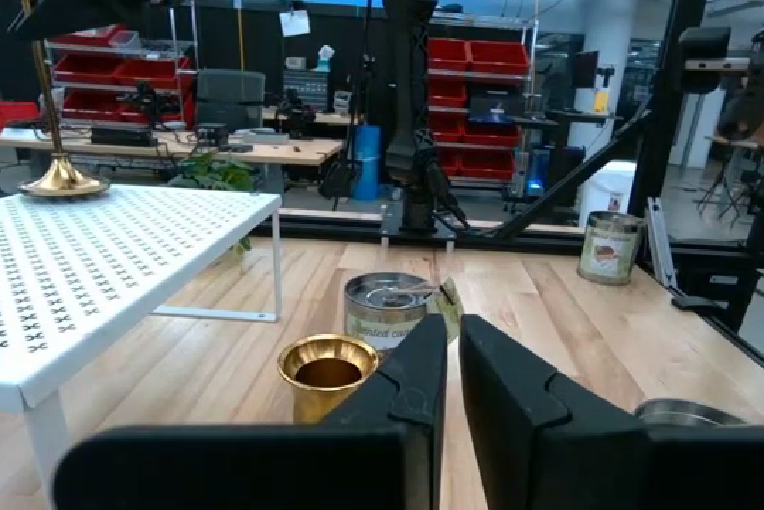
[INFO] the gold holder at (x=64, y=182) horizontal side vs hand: left
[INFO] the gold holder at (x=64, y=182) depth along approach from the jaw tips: 29.4 centimeters
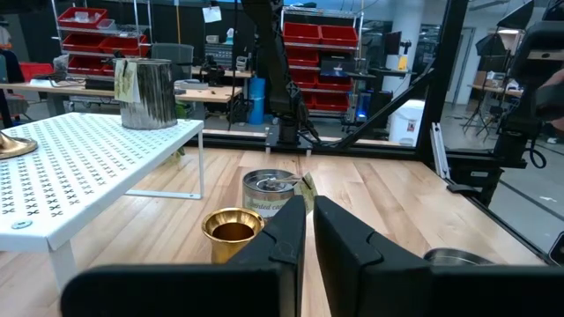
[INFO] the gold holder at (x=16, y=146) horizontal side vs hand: left
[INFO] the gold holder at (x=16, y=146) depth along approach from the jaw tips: 17.6 centimeters
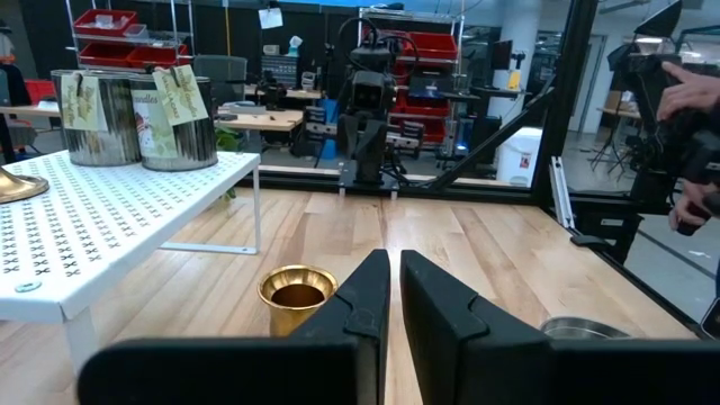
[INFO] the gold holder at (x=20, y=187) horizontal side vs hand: left
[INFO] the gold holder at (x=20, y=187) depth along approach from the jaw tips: 17.6 centimeters
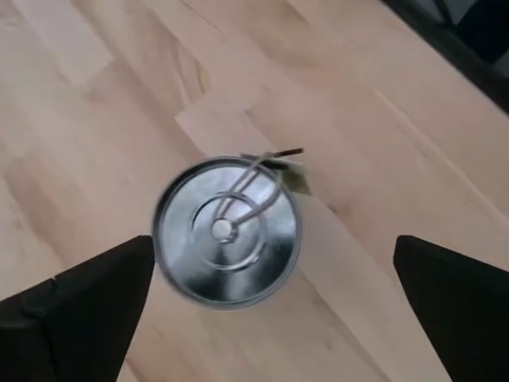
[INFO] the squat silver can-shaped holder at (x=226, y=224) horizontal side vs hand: left
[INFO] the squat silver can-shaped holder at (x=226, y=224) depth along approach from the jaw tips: 5.6 centimeters
